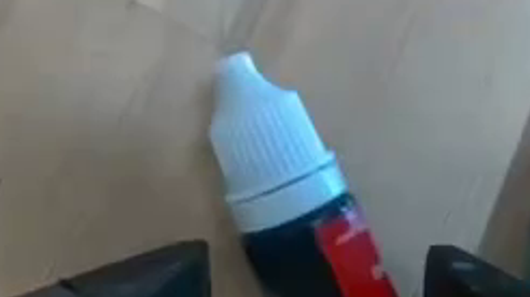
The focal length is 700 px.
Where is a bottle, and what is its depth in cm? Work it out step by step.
Location: (296, 211)
Opposite edges: (242, 233), (347, 188)
Span in the image = sqrt((347 - 242)^2 + (233 - 188)^2) = 114 px
Actual span ≈ 1.6 cm
Distance from the camera = focal length * actual span / span in the image = 700 * 1.6 / 114 = 9.8 cm
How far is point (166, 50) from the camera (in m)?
0.099
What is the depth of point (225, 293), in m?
0.101
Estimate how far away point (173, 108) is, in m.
0.099
